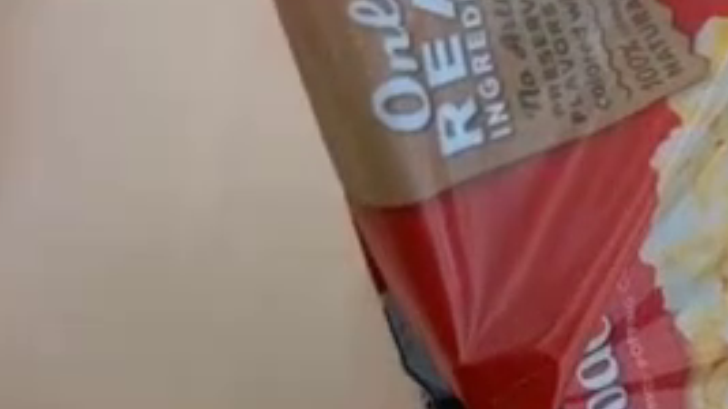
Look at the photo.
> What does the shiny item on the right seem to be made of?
Thin plastic film
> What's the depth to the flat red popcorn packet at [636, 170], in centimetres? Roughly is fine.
10 cm.
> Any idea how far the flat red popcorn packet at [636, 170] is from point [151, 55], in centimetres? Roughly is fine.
12 cm.
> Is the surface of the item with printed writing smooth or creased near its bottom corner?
It is creased near its bottom corner.
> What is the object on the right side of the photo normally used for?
Holding packaged food
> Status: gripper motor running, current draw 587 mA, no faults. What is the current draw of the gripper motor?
587 mA
